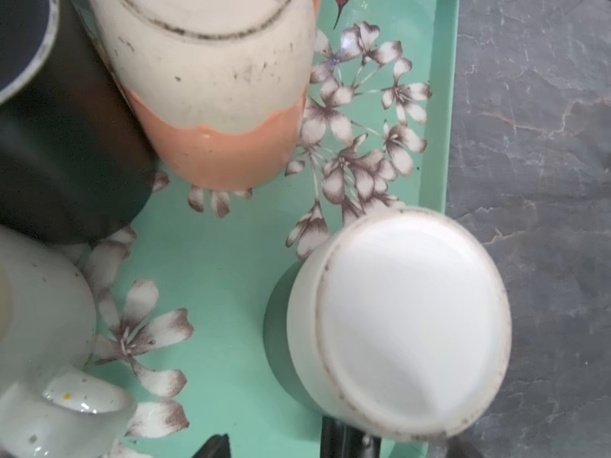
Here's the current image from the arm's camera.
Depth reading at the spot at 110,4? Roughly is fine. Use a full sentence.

The spot at 110,4 lies at roughly 0.13 m from the camera.

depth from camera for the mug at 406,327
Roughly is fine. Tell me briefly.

The mug at 406,327 is at a depth of 0.10 m.

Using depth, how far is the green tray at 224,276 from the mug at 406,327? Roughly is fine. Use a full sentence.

In the real scene, the green tray at 224,276 and the mug at 406,327 are separated by 0.12 m, point to point.

